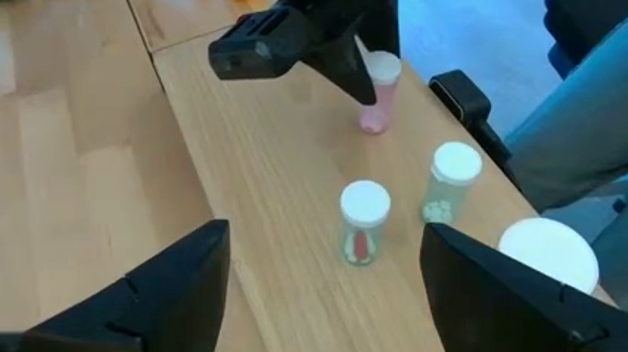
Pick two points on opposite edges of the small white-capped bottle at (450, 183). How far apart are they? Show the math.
Physical size: about 2.2 cm
Opposite edges: (431, 179), (470, 188)
Size in the image = sqrt((470 - 431)^2 + (188 - 179)^2) = 40 px
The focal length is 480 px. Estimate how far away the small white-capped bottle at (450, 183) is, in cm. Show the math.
Depth = focal length * physical size / size in the image = 480 * 2.2 / 40 = 26.4 cm
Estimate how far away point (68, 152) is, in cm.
43.2
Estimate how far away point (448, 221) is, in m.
0.308
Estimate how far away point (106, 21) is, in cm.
54.4
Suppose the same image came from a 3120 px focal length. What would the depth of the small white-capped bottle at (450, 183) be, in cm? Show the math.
Depth = focal length * physical size / size in the image = 3120 * 2.2 / 40 = 171.6 cm
